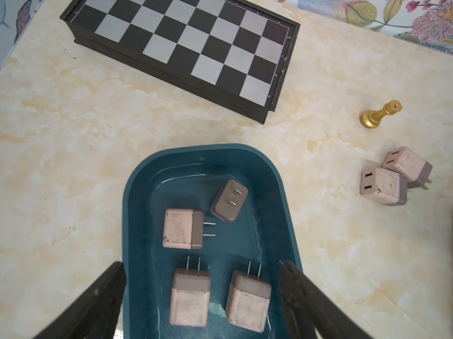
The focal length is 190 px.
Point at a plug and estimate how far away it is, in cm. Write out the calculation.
Location: (384, 186)
Edges: (379, 202), (388, 170)
Apparent size = √((388 - 379)² + (202 - 170)²) = 33 px
Actual size ≈ 4.4 cm
Depth = focal length × actual size / apparent size = 190 × 4.4 / 33 = 25.3 cm
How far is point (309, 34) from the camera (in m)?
0.347
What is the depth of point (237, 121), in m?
0.288
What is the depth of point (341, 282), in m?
0.244
